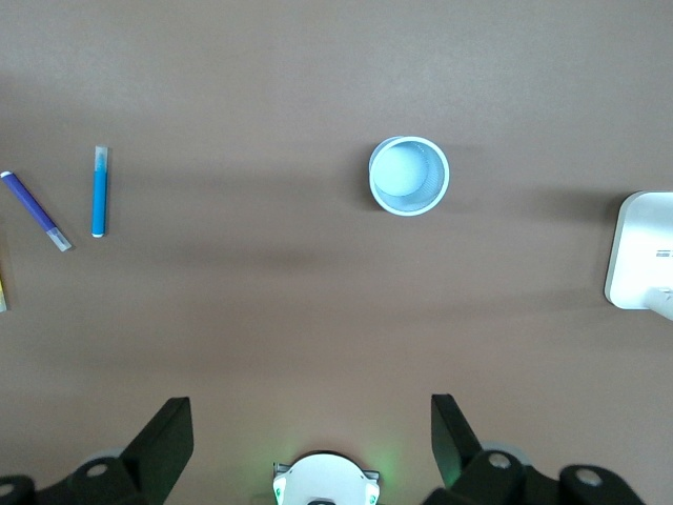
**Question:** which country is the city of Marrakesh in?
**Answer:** Marrakesh is in Morocco.

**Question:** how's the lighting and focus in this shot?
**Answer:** The lighting is fairly dim with soft shadows, and the image is reasonably in focus.

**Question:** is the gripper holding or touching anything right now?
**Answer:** No, the black fingers are open with nothing between them and aren't touching any object.

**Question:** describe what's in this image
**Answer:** A view down at a plain grey-brown surface with a small round light blue cup, a few markers on the left, a white object at the right edge, and black gripper fingers with a white rounded device between them at the bottom.

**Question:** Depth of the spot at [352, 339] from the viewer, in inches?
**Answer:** About 25.0 inches

